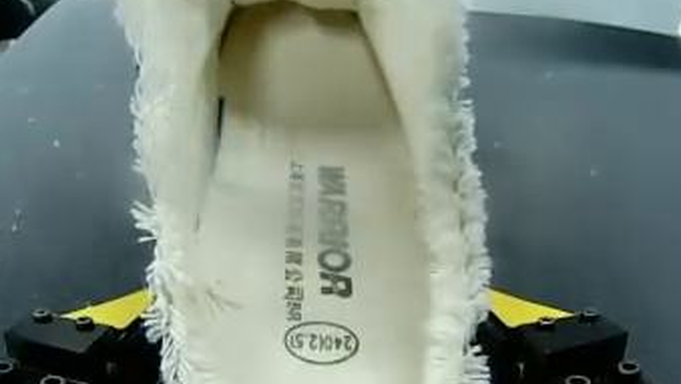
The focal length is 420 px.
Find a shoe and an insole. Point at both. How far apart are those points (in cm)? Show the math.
Shoe: pixel (292, 23), depth ≈ 16.2 cm
Insole: pixel (310, 260), depth ≈ 10.9 cm
Offset across the image ≈ 7.8 cm
Depth offset = 16.2 - 10.9 = 5.3 cm
Distance = √(offset across the image² + depth offset²) = √(7.8² + 5.3²) = 9.4 cm
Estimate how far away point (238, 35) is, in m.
0.159
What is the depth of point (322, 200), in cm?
12.5
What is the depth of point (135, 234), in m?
0.142
